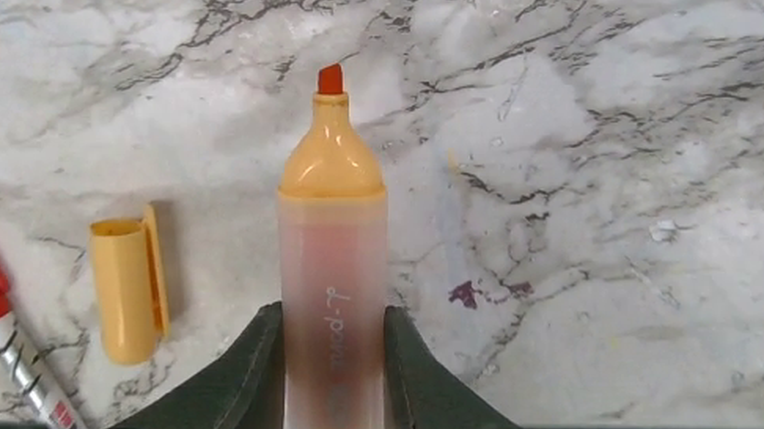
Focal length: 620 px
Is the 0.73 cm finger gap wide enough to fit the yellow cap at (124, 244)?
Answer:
no
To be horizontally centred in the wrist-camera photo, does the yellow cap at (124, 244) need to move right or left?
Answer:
right
